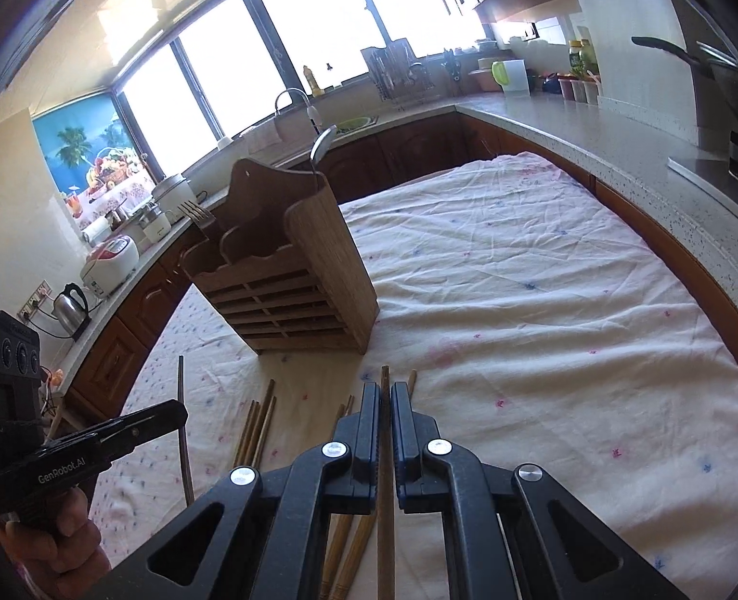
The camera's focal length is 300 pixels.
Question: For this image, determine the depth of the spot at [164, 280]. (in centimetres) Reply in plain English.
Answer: It's roughly 115.6 cm from the lens.

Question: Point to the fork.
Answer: [197, 214]

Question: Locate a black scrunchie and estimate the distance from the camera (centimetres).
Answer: I don't see the black scrunchie anywhere in the frame.

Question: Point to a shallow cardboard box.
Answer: I don't see a shallow cardboard box.

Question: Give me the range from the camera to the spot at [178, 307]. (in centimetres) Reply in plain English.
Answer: Somewhere near 55.1 cm.

